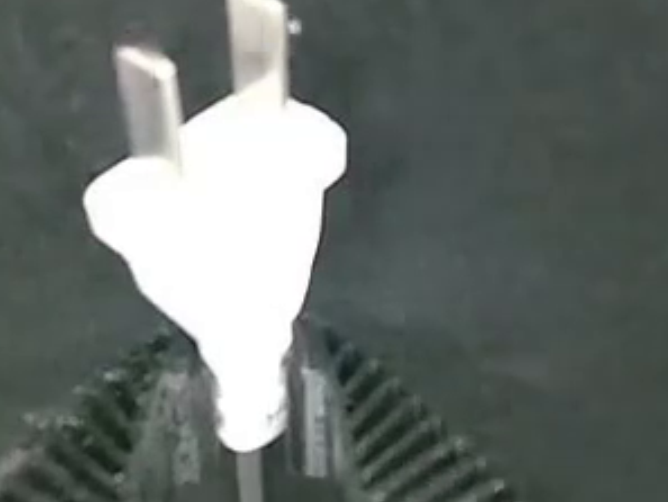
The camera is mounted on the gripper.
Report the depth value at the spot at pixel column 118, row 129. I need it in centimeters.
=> 11.4
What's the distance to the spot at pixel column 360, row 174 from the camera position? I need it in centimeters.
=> 11.7
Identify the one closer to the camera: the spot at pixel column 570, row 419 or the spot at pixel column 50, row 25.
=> spot at pixel column 50, row 25
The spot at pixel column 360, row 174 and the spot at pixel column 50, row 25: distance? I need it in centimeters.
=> 3.8
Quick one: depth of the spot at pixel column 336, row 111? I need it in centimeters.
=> 11.3
